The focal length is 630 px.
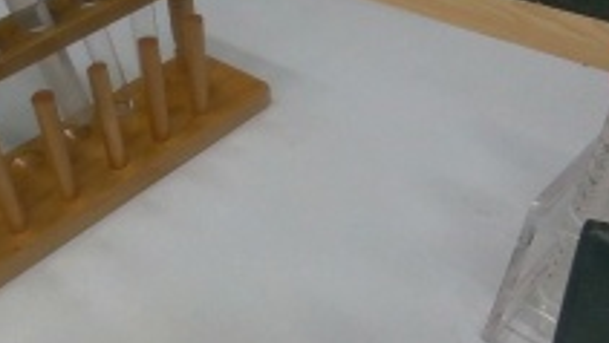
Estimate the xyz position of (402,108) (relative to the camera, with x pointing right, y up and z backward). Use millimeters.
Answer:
(53, 36, -376)

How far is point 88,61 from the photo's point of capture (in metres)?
0.42

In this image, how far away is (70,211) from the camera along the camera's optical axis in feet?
0.93

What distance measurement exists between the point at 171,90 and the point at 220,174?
6.3 cm

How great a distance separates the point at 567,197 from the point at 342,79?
202 mm

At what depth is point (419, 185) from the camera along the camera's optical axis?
32.6 centimetres

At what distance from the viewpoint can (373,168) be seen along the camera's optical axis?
0.34m

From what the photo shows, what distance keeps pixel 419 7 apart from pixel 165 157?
0.893 feet

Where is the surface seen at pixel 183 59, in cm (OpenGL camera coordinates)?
(-6.9, 6.4, -35.2)

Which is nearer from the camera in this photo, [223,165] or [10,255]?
[10,255]

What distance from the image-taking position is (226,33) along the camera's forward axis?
44.3 centimetres

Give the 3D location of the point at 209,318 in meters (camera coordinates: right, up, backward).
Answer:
(-0.040, -0.062, -0.260)

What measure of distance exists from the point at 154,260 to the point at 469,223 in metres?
0.15

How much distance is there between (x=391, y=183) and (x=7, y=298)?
193 mm

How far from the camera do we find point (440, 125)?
36.4cm

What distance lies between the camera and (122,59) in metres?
0.42

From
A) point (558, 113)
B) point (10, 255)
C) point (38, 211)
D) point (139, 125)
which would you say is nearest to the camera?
point (10, 255)

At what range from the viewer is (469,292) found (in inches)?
10.86

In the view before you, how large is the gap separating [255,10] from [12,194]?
0.26m

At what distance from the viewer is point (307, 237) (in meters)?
0.30

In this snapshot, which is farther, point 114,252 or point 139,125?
point 139,125

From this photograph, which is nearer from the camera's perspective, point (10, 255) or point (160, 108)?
point (10, 255)

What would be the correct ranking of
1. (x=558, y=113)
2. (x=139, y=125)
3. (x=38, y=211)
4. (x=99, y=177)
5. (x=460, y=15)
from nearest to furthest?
1. (x=38, y=211)
2. (x=99, y=177)
3. (x=139, y=125)
4. (x=558, y=113)
5. (x=460, y=15)
